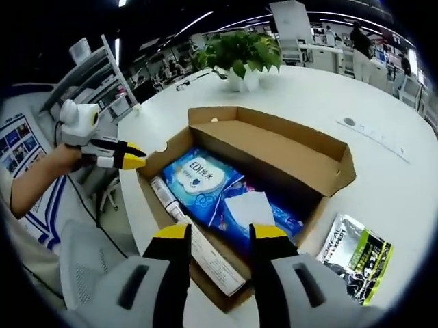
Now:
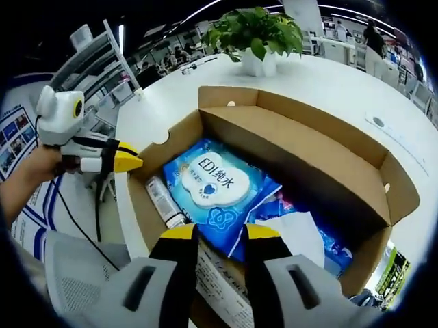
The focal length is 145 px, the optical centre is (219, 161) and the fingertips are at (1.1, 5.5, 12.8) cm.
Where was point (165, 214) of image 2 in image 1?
[165, 201]
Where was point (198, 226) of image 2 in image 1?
[188, 207]
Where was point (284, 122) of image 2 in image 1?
[256, 132]
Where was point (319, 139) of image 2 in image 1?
[285, 143]
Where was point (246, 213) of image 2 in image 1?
[220, 194]
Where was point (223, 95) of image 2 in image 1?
[208, 113]
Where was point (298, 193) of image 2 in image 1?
[260, 181]
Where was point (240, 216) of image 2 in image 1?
[217, 198]
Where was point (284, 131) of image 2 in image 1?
[255, 140]
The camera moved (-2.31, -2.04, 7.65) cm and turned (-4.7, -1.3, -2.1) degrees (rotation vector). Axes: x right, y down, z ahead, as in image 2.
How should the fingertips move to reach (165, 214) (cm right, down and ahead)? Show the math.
Same point in image 1: (165, 201)
Lens distortion: small
Without the rotation = (165, 201) rotated by (4.7, 1.3, 2.1) degrees = (168, 186)
Parallax in y = 186 - 214 = -28 px
Pixels from centre = 186 - 161 = 25 px
Depth = (focal length * move down - pixels from centre * move ahead) / parallax = (145 * (-2.04) - 25 * 7.65) / (-28) = (-295.8 - 191.25) / (-28) = -487.05 / (-28) = 17.4 cm
Right of the camera ~ -7.3 cm
Down from the camera ~ 7.1 cm
From the fingertips = (right, down, depth) - fingertips = (-7.3, 7.1, 17.4) - (1.1, 5.5, 12.8) = (-8.4, 1.6, 4.6) cm
Between the fingers? no
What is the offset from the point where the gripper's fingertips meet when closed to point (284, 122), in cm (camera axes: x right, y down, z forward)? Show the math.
Same point in image 1: (256, 132)
Lens distortion: too large to triangulate
Depth by eye ~ 21.4 cm
Right of the camera ~ 10.6 cm
Down from the camera ~ -6.4 cm
From the fingertips = (right, down, depth) - fingertips = (10.6, -6.4, 21.4) - (1.1, 5.5, 12.8) = (9.5, -11.9, 8.6) cm
Between the fingers? no
